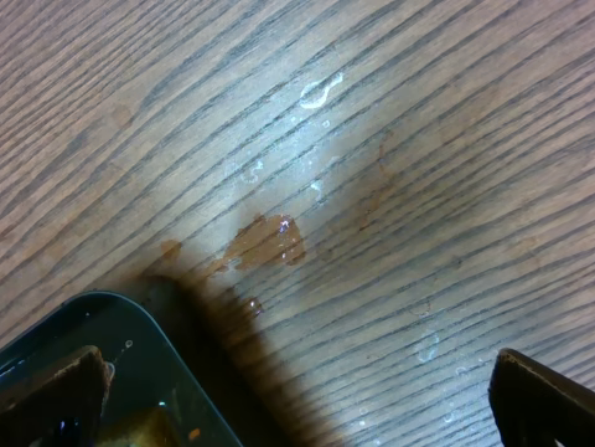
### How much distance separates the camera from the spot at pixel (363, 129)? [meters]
0.170 meters

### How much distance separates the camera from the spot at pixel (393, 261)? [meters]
0.178 meters

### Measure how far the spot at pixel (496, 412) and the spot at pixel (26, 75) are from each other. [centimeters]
22.2 centimeters

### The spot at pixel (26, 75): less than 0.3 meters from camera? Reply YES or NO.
YES

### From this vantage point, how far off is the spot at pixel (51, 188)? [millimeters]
190 millimeters

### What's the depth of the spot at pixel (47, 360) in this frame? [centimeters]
20.1 centimeters

